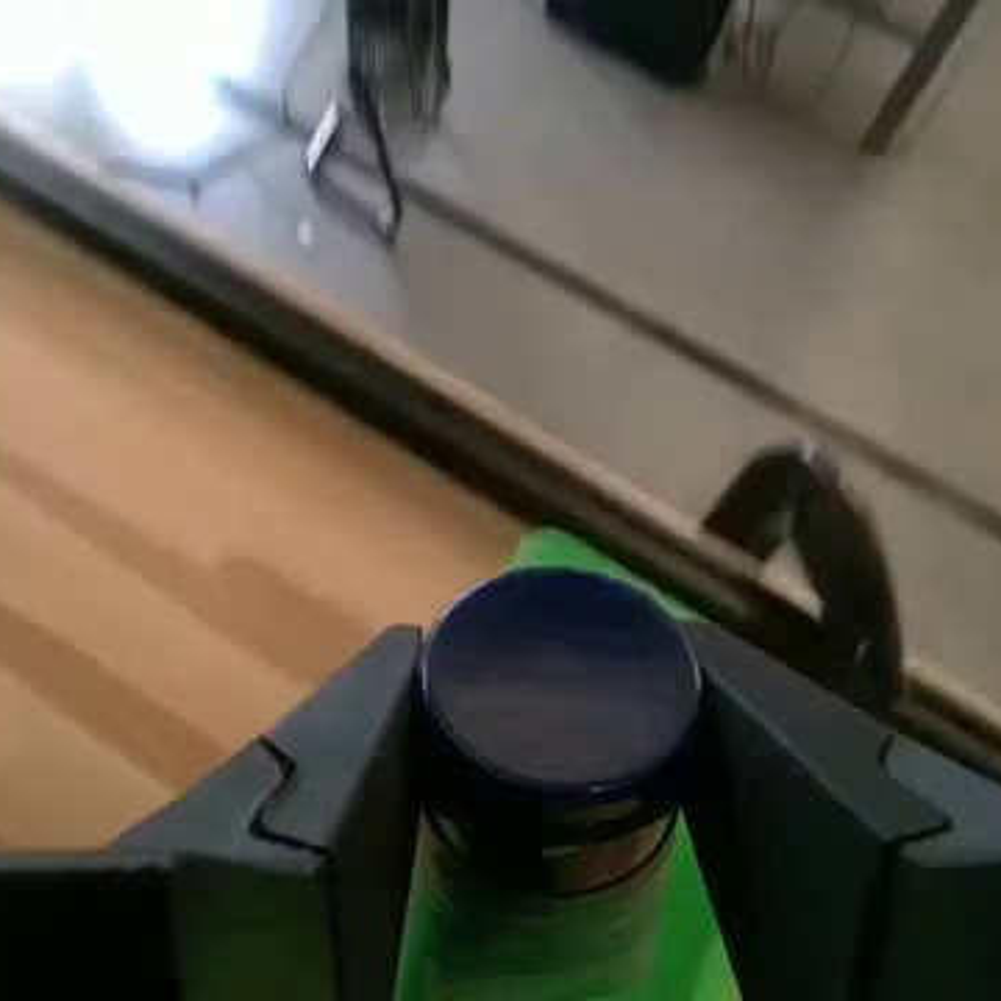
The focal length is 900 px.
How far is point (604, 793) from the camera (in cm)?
7.9
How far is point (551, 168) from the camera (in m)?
2.116
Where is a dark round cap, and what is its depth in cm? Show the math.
Position in the image: (560, 671)
Endpoints: (560, 571), (560, 846)
Apparent size = 846 − 571 = 275 px
True size ≈ 2.8 cm
Depth = focal length × true size ÷ apparent size = 900 × 2.8 ÷ 275 = 9.2 cm
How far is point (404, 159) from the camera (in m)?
1.962
